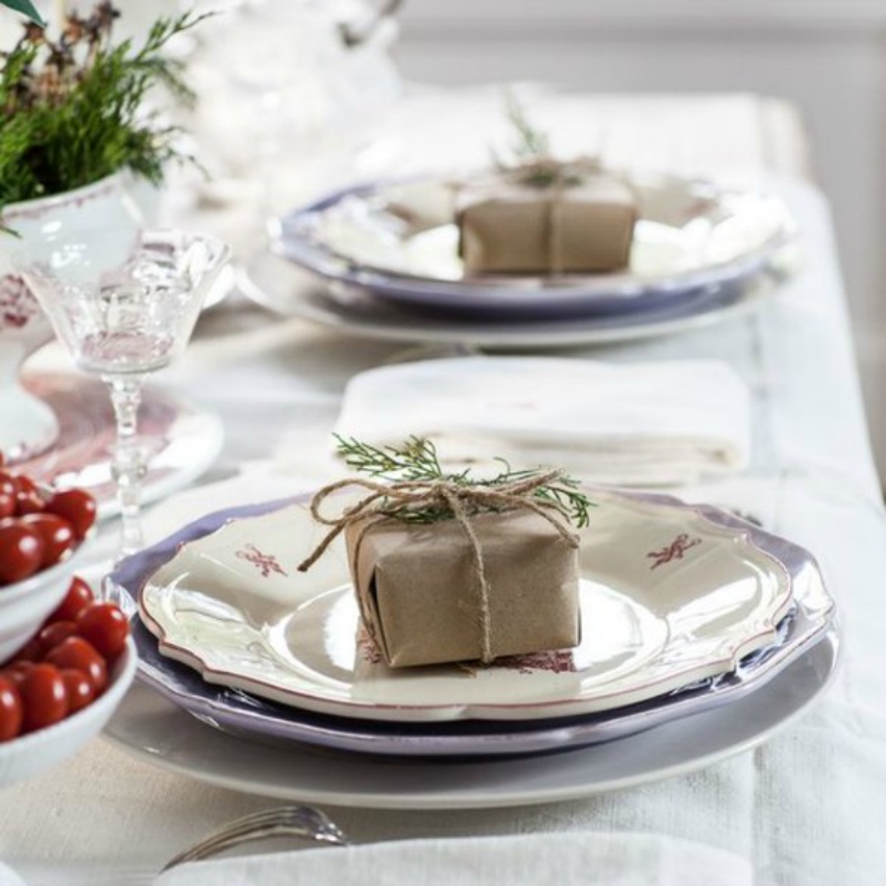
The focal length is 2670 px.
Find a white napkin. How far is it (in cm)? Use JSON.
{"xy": [563, 414], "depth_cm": 137.4}
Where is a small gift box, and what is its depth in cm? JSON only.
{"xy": [459, 557], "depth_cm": 107.1}
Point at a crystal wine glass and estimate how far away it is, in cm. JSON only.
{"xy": [123, 322], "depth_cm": 121.8}
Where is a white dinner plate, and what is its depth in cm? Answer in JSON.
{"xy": [471, 777], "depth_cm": 102.0}
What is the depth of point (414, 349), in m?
1.557
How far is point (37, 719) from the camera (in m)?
0.914
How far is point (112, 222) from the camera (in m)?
1.347
